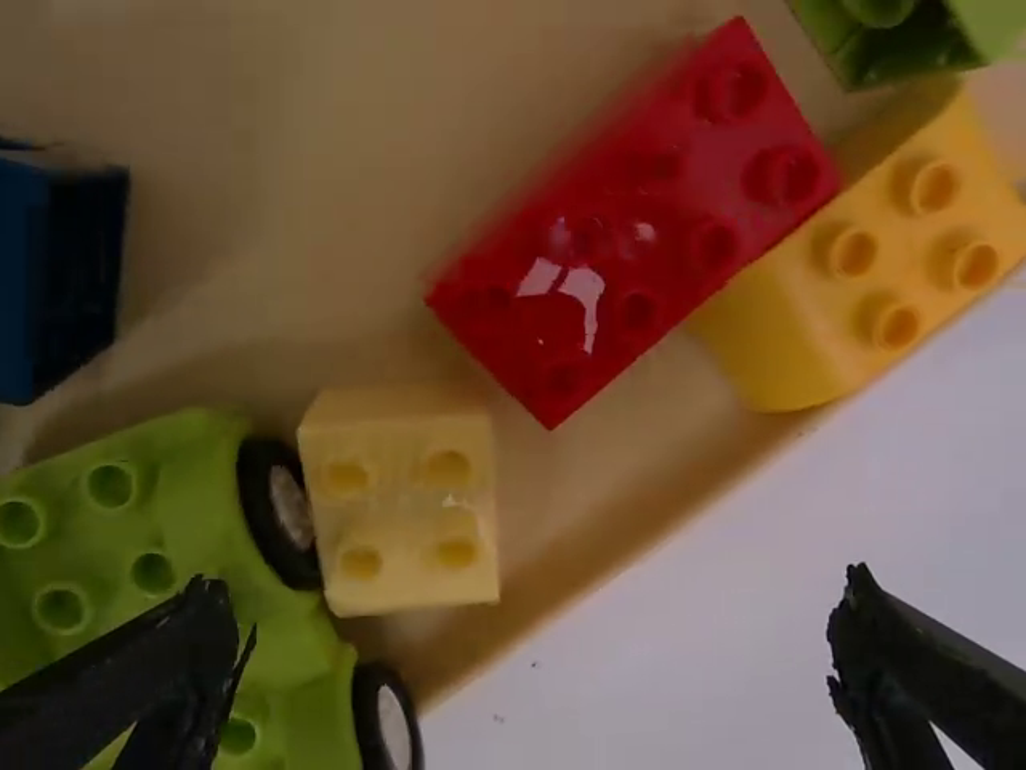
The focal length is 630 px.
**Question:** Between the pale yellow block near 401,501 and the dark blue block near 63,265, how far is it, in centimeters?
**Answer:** 6.2 centimeters

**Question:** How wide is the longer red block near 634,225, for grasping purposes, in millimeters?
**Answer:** 31 millimeters

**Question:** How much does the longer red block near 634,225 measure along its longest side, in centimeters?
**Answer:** 6.4 centimeters

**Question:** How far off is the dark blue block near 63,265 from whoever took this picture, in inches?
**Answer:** 3.6 inches

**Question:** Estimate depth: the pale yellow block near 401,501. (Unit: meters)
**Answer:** 0.110 meters

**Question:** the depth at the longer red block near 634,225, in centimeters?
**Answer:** 9.9 centimeters

